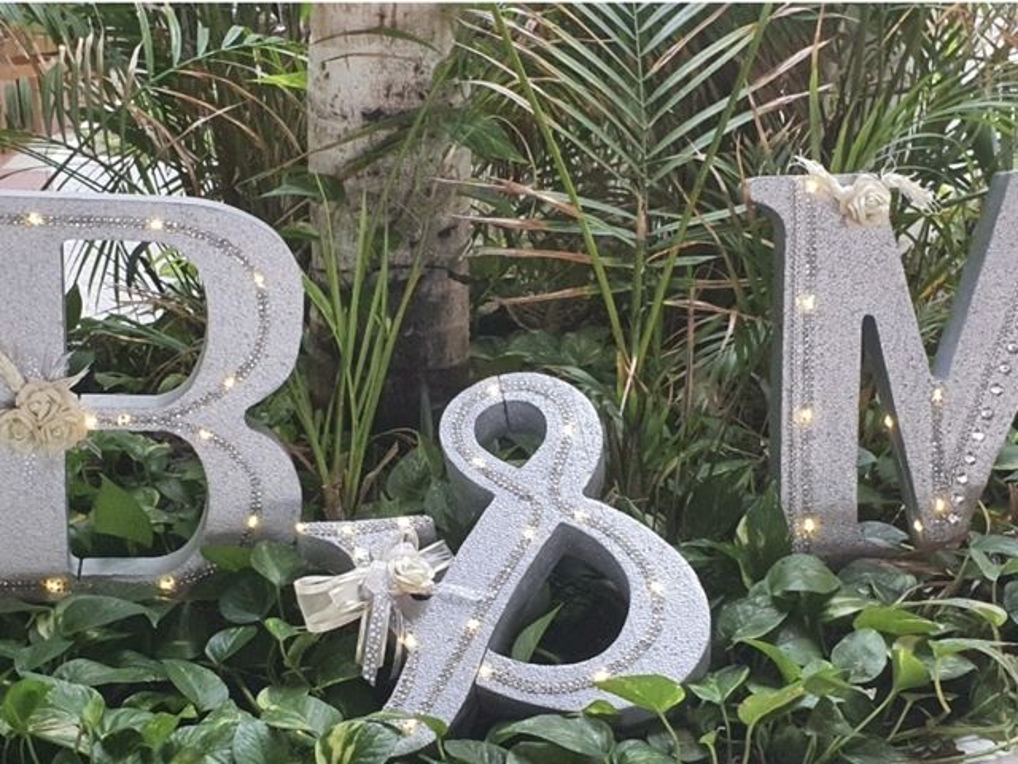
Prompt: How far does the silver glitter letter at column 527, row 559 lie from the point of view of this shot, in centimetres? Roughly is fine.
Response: It's 264 centimetres away.

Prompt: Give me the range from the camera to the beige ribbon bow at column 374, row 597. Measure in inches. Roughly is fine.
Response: The camera is 101 inches from the beige ribbon bow at column 374, row 597.

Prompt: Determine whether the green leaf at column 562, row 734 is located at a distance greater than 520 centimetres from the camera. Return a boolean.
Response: False

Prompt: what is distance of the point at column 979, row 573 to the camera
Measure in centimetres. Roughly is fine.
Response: The depth is 287 centimetres.

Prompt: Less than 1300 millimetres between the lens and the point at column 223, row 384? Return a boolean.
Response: False

